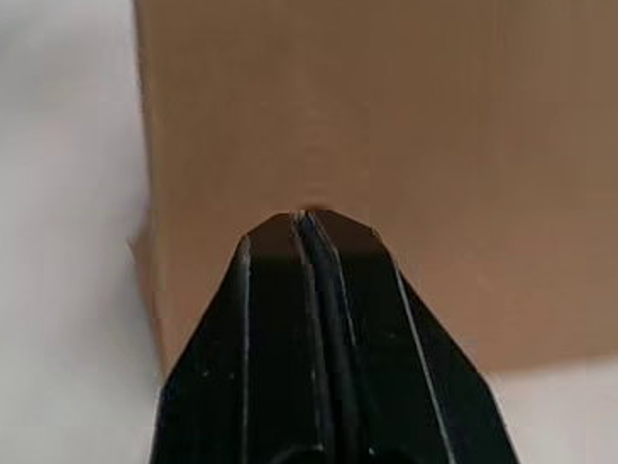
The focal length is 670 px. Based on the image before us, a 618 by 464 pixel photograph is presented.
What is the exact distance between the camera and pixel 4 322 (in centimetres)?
19.9

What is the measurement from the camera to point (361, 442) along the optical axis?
60 mm

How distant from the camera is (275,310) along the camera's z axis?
6.8cm

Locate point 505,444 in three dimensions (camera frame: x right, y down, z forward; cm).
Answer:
(1.7, 1.9, 6.3)

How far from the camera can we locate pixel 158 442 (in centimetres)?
6.1

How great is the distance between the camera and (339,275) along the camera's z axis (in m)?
0.073

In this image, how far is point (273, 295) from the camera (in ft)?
0.231

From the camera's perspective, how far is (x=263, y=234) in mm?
84

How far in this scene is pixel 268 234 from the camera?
0.084 metres

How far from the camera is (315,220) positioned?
8.6cm
